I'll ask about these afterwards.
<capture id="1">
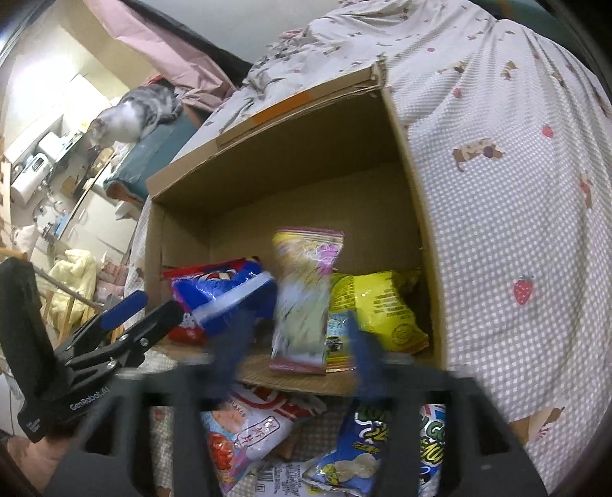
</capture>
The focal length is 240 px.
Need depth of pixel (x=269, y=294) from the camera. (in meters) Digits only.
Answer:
0.214
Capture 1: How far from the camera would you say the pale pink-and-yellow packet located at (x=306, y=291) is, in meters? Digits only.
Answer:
0.146
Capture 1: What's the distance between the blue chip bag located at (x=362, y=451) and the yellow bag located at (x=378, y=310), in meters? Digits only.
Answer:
0.098
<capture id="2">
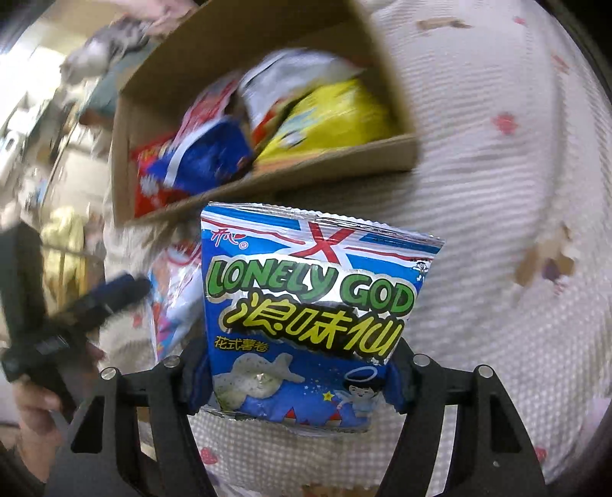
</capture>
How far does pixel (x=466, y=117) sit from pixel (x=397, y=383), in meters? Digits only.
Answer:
0.196
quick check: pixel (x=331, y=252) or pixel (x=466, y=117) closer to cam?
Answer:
pixel (x=331, y=252)
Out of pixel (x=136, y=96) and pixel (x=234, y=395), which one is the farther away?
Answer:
pixel (x=136, y=96)
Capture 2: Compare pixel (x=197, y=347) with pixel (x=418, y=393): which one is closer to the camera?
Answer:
pixel (x=418, y=393)
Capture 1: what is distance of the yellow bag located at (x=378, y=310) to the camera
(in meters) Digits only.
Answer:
0.138
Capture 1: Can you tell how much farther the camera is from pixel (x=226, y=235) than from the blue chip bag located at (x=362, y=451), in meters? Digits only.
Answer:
0.200
